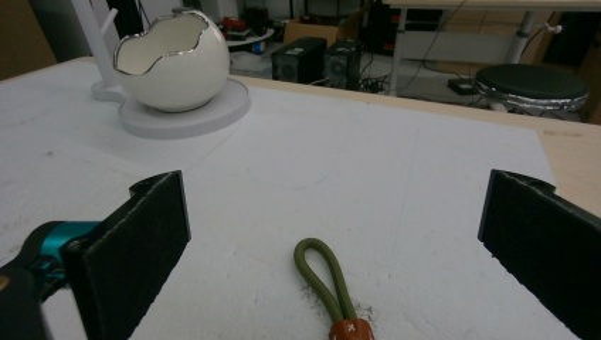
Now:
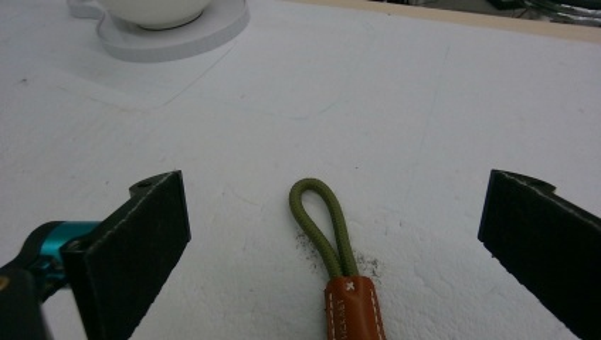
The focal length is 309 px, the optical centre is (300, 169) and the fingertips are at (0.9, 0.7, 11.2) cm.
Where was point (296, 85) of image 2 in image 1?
[294, 160]
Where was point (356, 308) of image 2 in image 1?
out of view
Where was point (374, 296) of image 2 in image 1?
[372, 336]
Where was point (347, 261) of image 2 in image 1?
[347, 307]
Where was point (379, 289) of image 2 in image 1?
[375, 332]
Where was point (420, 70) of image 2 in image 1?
[396, 148]
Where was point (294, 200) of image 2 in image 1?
[298, 256]
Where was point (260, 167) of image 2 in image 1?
[266, 230]
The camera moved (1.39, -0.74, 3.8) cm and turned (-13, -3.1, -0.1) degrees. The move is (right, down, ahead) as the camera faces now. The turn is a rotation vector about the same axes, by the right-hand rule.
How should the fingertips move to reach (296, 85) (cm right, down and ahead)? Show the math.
Match in image 1: (294, 160)
Lens distortion: small
With the camera's turn undone = (294, 160) rotated by (13, 3.1, 0.1) degrees = (311, 88)
Shift in x = 311 - 296 = 15 px
Pixels from centre = 311 - 300 = 11 px
Depth = (focal length * move right - pixels from centre * move ahead) / shift = (309 * 1.39 - 11 * 3.8) / 15 = (429.51 - 41.8) / 15 = 387.71 / 15 = 25.8 cm
Right of the camera = (x - centre x) * depth / focal length = (296 - 300) * 25.8 / 309 = -0.3 cm
Down from the camera = (y - centre y) * depth / focal length = (85 - 169) * 25.8 / 309 = -7.0 cm
Offset = (right, down, depth) - fingertips = (-0.3, -7.0, 25.8) - (0.9, 0.7, 11.2) = (-1.2, -7.7, 14.6) cm
Would closing now pinch that exact spot? no
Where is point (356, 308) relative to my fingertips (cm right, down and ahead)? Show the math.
Match in image 1: out of view, so can't triangulate
Estimated depth ~ 13.5 cm
Right of the camera = (x - centre x) * depth / focal length = (356 - 300) * 13.5 / 309 = 2.4 cm
Down from the camera = (y - centre y) * depth / focal length = (308 - 169) * 13.5 / 309 = 6.1 cm
Offset = (right, down, depth) - fingertips = (2.4, 6.1, 13.5) - (0.9, 0.7, 11.2) = (1.5, 5.4, 2.3) cm
Would closing now pinch that exact spot? no
